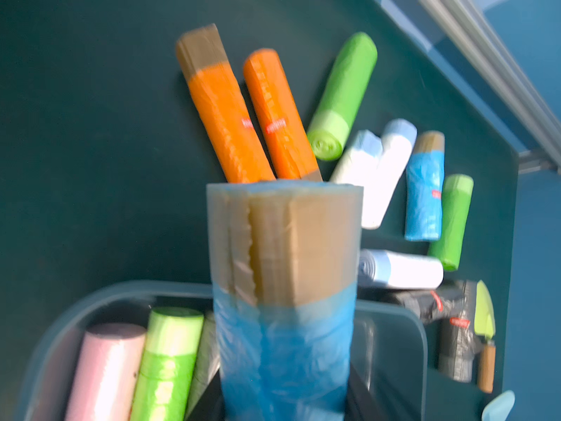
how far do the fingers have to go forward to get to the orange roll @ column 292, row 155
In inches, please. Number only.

7.0

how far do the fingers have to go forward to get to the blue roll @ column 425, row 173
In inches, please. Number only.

10.4

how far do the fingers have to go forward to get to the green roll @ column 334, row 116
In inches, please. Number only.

8.7

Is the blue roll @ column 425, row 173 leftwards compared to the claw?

No.

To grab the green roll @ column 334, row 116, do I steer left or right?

right

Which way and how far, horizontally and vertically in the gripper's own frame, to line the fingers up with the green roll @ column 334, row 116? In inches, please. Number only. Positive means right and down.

2.3, -2.8

